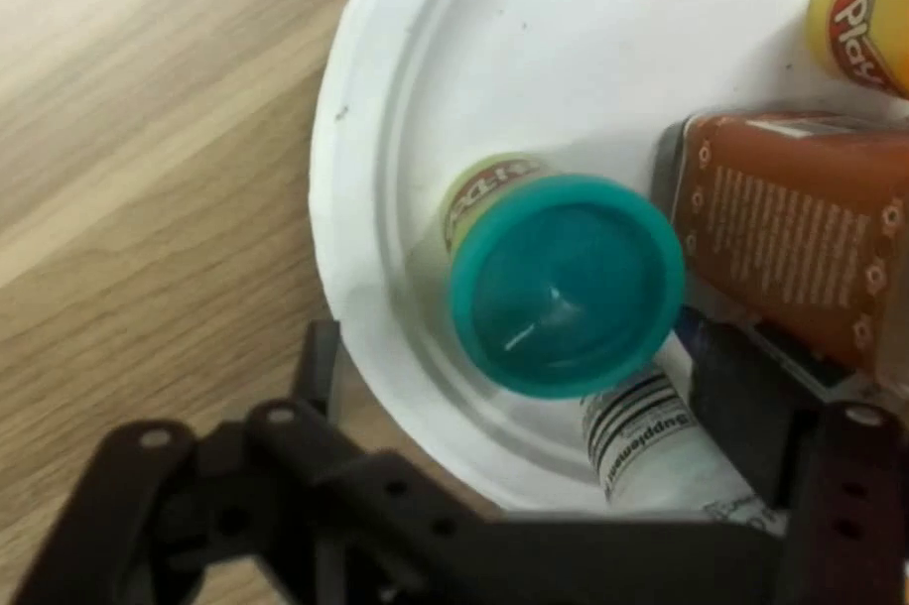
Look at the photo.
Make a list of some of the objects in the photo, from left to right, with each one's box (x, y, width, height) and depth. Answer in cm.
teal-lidded Play-Doh container: [441, 154, 243, 246], 15.9 cm
white supplement bottle: [582, 369, 204, 166], 16.0 cm

